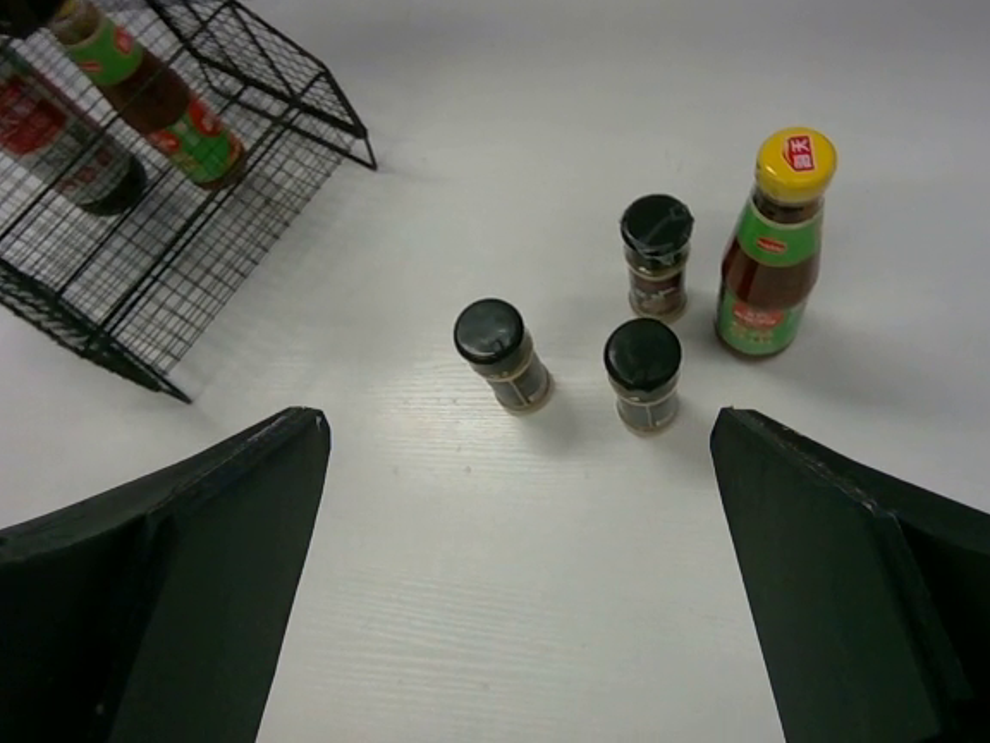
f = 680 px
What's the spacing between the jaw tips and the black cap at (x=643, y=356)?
Around 0.219 metres.
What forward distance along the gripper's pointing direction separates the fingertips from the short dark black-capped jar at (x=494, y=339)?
Around 0.160 metres.
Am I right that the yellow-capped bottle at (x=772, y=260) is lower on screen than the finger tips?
No.
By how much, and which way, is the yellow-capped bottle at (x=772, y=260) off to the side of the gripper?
0.126 metres right.
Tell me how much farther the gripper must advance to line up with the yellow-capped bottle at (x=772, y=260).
Around 0.166 metres.
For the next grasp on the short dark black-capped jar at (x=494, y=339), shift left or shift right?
Left.
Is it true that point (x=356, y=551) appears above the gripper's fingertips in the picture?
No.
